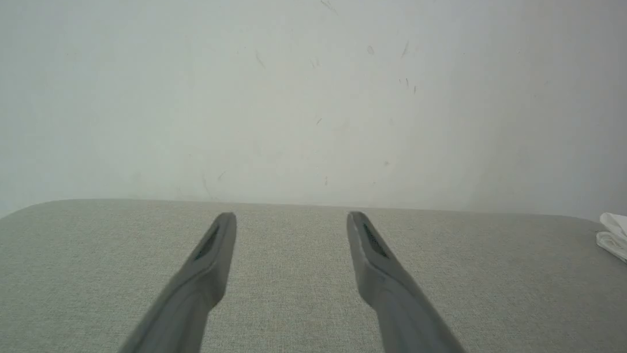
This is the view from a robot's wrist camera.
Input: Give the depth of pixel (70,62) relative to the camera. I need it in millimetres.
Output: Estimated at 486 millimetres.
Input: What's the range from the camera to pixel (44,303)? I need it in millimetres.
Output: Estimated at 241 millimetres.
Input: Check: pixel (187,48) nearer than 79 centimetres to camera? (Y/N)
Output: Y
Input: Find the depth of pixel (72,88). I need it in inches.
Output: Around 19.9 inches.
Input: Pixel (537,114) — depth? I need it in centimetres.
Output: Looks like 59.0 centimetres.
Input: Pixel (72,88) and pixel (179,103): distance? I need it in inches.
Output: Straight line: 8.0 inches.
